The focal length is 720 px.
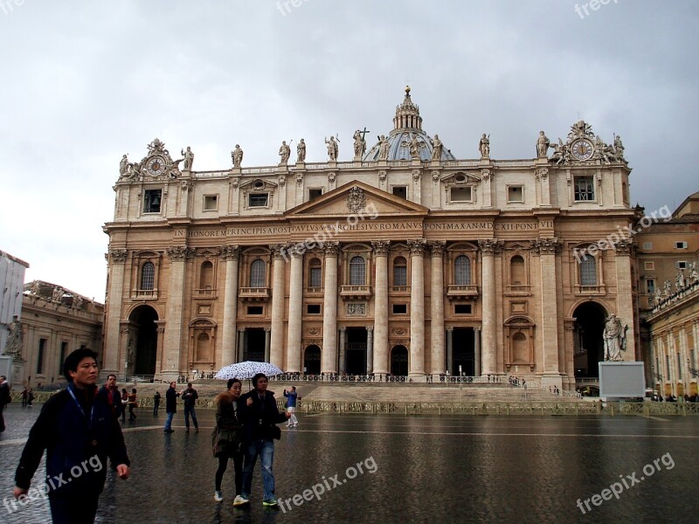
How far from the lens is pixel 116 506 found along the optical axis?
10.6 metres

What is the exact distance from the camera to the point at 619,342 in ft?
156

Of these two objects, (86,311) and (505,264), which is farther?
(86,311)

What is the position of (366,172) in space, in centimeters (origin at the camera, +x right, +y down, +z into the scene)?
(146, -769, 6175)

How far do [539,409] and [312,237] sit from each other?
27.6m

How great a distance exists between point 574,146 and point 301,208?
78.1 feet

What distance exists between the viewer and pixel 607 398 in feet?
135

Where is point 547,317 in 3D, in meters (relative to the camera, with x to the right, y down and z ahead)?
(15.70, 4.40, 57.06)

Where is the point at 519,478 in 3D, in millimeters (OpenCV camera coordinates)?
(3181, 4047, 13461)

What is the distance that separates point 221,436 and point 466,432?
14551 mm

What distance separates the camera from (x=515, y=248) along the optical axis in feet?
195

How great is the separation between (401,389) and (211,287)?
22178 mm

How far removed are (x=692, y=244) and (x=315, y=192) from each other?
33.7 meters

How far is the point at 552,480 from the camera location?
13164 mm

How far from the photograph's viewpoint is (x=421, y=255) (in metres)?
58.8

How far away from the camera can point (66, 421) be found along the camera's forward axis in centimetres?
655

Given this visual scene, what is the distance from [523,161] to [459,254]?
973cm

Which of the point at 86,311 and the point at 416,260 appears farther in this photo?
the point at 86,311

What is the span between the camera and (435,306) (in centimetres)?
5834

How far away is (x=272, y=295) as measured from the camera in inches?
2410
